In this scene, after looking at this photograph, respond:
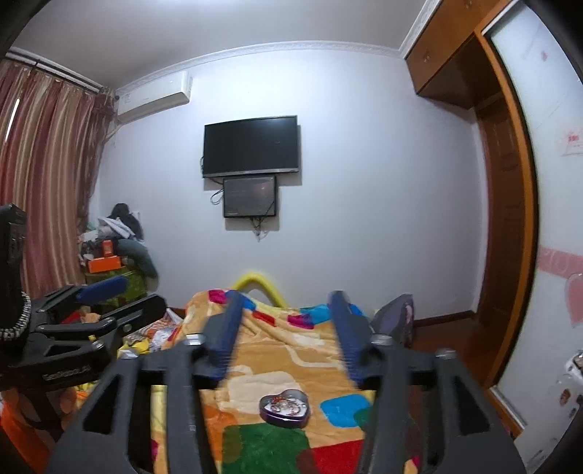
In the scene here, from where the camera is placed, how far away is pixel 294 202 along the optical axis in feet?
5.32

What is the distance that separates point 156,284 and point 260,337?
1565 mm

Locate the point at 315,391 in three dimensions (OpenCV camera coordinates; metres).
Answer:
(0.070, 0.343, 0.430)

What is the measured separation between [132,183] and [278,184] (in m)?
1.40

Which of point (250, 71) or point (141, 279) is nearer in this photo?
point (250, 71)

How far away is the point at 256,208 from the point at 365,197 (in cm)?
80.3

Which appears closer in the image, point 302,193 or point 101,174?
point 302,193

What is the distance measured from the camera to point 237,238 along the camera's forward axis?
5.545 feet

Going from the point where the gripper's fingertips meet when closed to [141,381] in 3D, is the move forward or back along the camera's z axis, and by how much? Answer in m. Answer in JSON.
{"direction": "back", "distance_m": 0.076}

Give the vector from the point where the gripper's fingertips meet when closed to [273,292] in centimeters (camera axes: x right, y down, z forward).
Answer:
(-7.9, 34.6, 154.3)

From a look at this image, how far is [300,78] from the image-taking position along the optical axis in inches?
58.95

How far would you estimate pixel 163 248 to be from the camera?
1756mm

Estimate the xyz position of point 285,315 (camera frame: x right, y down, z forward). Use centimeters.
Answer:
(0.4, 34.0, 99.3)

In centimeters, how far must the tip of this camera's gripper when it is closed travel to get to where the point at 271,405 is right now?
37.5

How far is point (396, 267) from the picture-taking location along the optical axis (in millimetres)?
1607

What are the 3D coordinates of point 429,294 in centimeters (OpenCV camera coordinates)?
(124.2, 45.1, 160.8)

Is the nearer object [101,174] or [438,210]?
[438,210]

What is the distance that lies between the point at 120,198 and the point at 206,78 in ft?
4.57

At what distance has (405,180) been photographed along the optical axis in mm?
1525

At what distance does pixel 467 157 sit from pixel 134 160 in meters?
3.09

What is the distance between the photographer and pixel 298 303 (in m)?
1.70

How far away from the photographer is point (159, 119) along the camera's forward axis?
163.3cm

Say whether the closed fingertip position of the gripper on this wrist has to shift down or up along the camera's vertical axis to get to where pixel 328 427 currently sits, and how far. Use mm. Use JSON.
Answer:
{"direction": "down", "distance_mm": 313}

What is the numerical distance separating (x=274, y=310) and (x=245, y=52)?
211.7 cm

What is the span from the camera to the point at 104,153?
5.632 ft
